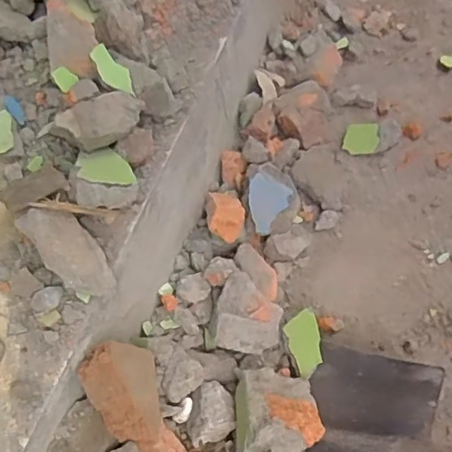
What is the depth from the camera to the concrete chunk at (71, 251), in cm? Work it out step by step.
Edge pixels: (29, 208), (106, 294)
Real size across the view ~ 12.3 cm
Size in the image = sqrt((106 - 29)**2 + (294 - 208)**2) = 115 px
Focal length ~ 550 px
Distance from the camera = focal length * real size / size in the image = 550 * 12.3 / 115 = 58.8 cm
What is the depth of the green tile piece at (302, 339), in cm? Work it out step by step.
Edge pixels: (295, 315), (312, 374)
Real size across the view ~ 7.8 cm
Size in the image = sqrt((312 - 295)**2 + (374 - 315)**2) = 61 px
Distance from the camera = focal length * real size / size in the image = 550 * 7.8 / 61 = 70.3 cm
